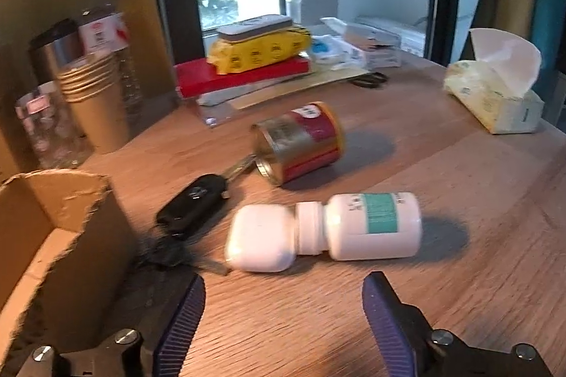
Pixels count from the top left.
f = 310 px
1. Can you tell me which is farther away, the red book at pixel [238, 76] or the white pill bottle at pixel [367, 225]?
red book
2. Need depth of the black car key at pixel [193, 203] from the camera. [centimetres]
22.9
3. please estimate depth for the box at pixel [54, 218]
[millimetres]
222
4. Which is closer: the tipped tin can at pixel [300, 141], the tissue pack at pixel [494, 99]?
tipped tin can
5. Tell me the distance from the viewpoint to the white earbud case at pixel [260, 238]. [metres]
0.193
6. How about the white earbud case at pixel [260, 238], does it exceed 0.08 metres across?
No.
